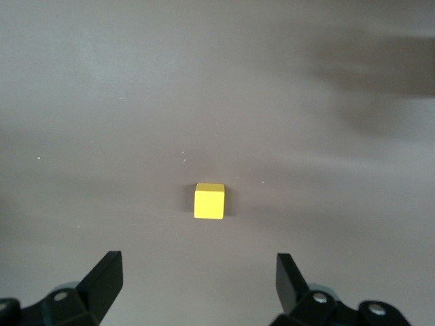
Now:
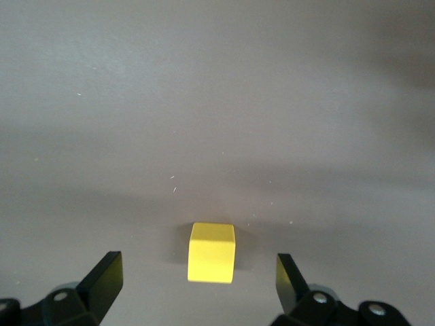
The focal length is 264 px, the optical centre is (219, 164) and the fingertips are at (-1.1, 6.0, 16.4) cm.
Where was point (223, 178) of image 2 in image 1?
[216, 152]
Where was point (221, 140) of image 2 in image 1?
[215, 127]
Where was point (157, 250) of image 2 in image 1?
[173, 202]
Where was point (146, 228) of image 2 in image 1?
[165, 187]
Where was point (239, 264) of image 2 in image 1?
[228, 211]
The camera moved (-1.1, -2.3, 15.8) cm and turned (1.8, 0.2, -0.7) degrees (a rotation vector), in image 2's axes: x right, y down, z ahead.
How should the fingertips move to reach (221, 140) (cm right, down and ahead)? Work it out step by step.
In image 1: (215, 127)
Lens distortion: small
With the camera's turn undone = (215, 127) rotated by (-1.8, -0.2, 0.7) degrees = (214, 135)
Shift in x = 214 - 221 = -7 px, too small to triangulate
Estimated depth ~ 30.6 cm
Right of the camera = (x - centre x) * depth / focal length = (221 - 219) * 30.6 / 264 = 0.2 cm
Down from the camera = (y - centre y) * depth / focal length = (140 - 164) * 30.6 / 264 = -2.8 cm
From the fingertips = (right, down, depth) - fingertips = (0.2, -2.8, 30.6) - (-1.1, 6.0, 16.4) = (1.3, -8.8, 14.2) cm
Would closing now pinch that exact spot? no
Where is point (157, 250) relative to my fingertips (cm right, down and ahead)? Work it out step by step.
In image 1: (173, 202)
Lens distortion: small
With the camera's turn undone = (173, 202) rotated by (-1.8, -0.2, 0.7) degrees = (171, 210)
Shift in y = 210 - 250 = -40 px
Pixels from centre = 210 - 164 = 46 px
Depth = (focal length * move down - pixels from centre * move ahead) / shift = (264 * (-2.3) - 46 * 15.8) / (-40) = (-607.2 - 726.8) / (-40) = -1334 / (-40) = 33.4 cm
Right of the camera = (x - centre x) * depth / focal length = (157 - 219) * 33.4 / 264 = -7.8 cm
Down from the camera = (y - centre y) * depth / focal length = (250 - 164) * 33.4 / 264 = 10.9 cm
From the fingertips = (right, down, depth) - fingertips = (-7.8, 10.9, 33.4) - (-1.1, 6.0, 16.4) = (-6.7, 4.9, 17.0) cm
Would closing now pinch that exact spot? no
